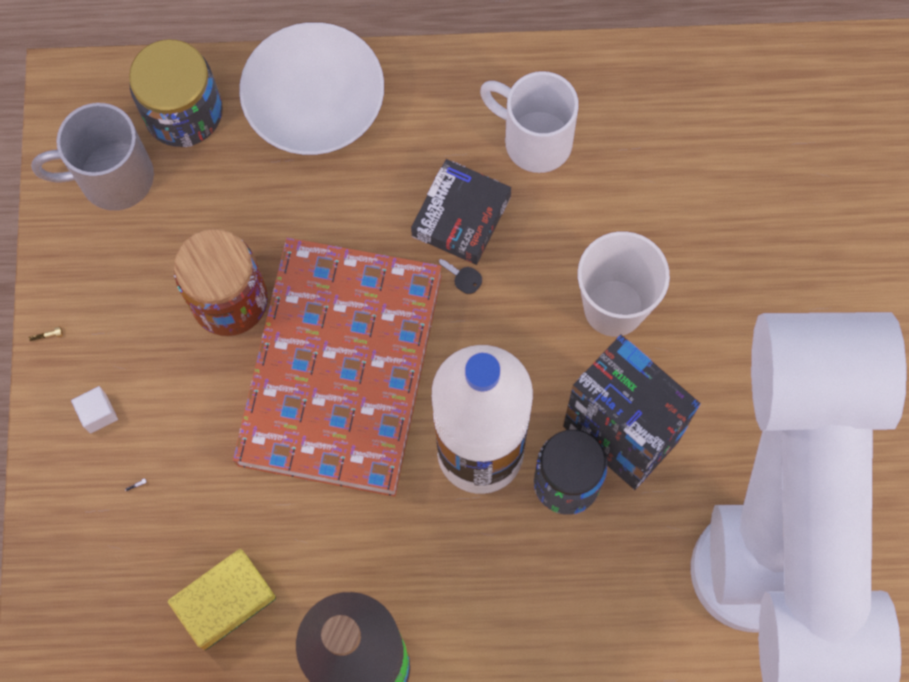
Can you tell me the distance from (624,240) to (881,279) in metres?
0.294

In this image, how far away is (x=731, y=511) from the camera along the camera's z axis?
144.4 centimetres

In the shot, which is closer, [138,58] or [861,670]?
[861,670]

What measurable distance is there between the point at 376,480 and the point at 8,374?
110.0 centimetres

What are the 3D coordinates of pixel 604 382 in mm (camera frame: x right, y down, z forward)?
(139, 38, 1451)

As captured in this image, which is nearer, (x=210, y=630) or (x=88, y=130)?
(x=210, y=630)

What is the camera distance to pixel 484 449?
55.04 inches

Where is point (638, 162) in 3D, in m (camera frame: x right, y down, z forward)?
(0.198, -0.192, 1.693)

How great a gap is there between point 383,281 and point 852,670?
0.615 metres

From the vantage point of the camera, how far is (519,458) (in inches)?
60.37

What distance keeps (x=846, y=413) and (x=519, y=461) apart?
0.425m

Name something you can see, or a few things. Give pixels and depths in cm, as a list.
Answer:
- box (461, 211): 164.7 cm
- jar (570, 471): 149.0 cm

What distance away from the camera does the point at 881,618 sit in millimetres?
1307

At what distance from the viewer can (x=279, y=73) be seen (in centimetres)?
171.9

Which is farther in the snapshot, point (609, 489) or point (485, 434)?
point (609, 489)

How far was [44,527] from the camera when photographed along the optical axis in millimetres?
1587

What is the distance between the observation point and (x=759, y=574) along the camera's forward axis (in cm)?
141.8

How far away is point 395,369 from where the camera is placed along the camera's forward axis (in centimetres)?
159.9
